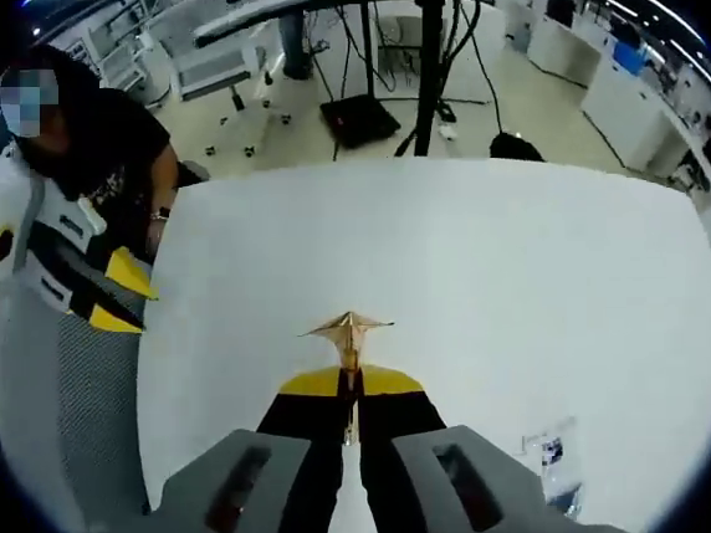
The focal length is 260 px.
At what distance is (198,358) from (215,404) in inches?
1.68

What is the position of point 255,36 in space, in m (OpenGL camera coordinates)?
(-0.457, 1.047, -0.790)

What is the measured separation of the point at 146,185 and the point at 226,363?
0.562 metres

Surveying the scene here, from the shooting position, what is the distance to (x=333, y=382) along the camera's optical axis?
96mm

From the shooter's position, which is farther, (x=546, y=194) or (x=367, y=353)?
(x=546, y=194)

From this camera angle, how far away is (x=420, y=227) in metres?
0.223

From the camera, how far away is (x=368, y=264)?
0.698 feet

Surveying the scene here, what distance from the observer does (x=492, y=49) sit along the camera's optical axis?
1.078 metres

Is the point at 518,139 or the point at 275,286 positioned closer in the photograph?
the point at 275,286

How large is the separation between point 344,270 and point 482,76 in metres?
1.909

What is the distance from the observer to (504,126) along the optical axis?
1378mm

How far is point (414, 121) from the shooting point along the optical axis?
1.390m

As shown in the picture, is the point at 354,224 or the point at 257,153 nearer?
the point at 354,224

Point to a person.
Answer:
(112, 145)

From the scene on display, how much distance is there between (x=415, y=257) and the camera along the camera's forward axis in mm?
212

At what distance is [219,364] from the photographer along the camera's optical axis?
185 mm

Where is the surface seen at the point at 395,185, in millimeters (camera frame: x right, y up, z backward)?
(39, 78, -244)

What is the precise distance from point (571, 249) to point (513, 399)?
0.529 feet
